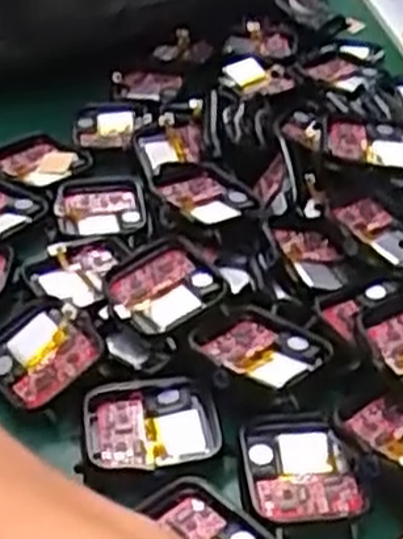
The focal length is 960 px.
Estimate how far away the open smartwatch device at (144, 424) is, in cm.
30.6
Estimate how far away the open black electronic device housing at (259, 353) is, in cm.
32.1
